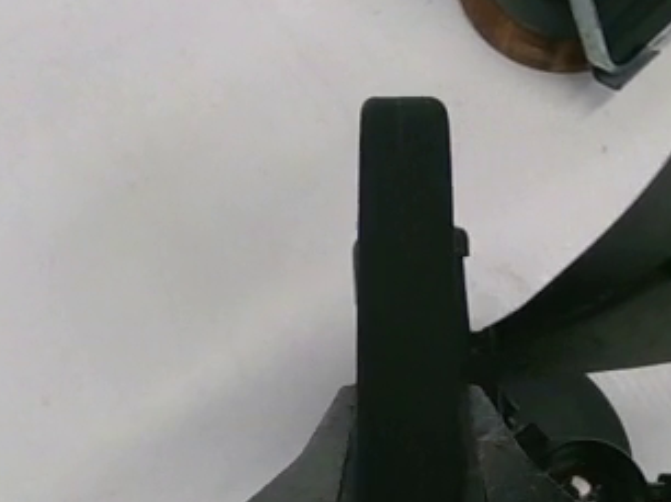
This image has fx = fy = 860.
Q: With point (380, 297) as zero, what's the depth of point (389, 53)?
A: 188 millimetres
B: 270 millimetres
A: B: 270 millimetres
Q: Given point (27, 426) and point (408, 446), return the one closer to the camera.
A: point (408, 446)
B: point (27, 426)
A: A: point (408, 446)
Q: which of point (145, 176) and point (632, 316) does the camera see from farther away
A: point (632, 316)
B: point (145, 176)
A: B: point (145, 176)
